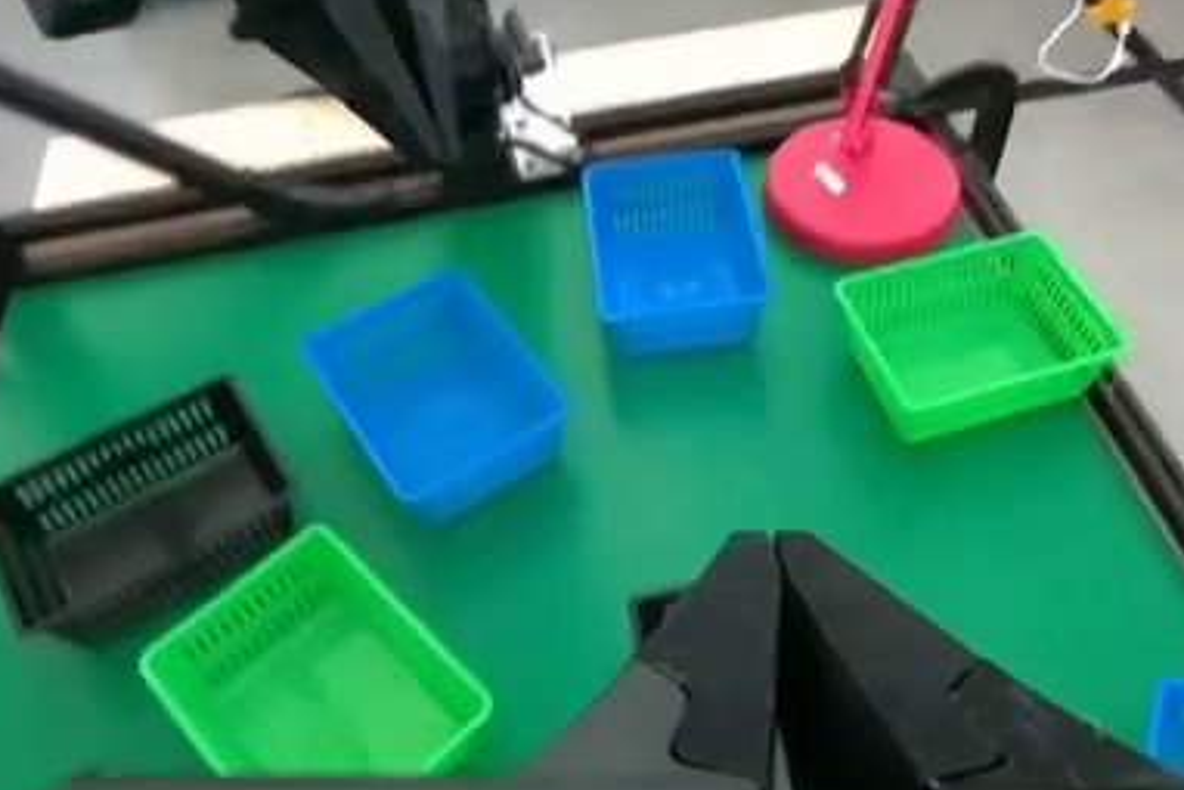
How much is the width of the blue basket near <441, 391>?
Around 12.2 centimetres
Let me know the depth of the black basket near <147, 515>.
Around 61.2 centimetres
